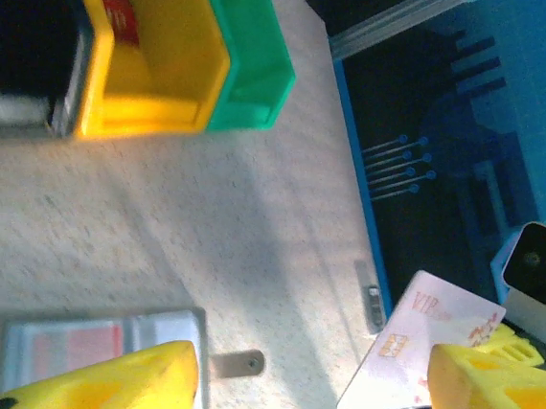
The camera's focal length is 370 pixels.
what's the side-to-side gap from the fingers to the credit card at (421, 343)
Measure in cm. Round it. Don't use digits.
Right: four centimetres
